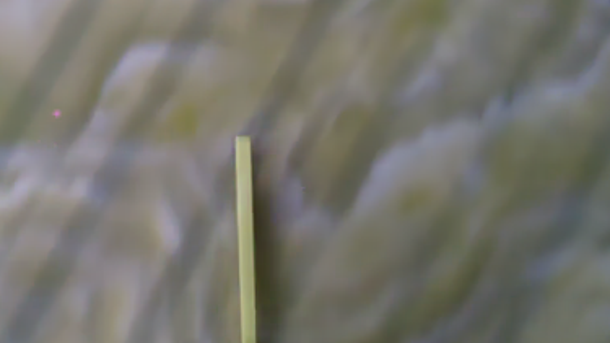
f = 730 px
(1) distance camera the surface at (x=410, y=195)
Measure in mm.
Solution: 277 mm
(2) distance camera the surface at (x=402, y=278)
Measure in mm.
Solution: 275 mm
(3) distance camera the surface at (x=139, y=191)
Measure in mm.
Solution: 267 mm
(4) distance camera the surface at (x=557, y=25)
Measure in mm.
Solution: 285 mm
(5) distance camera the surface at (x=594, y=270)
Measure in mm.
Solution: 283 mm
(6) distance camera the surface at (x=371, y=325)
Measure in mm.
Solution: 273 mm
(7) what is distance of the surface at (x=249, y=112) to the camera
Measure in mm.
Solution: 272 mm
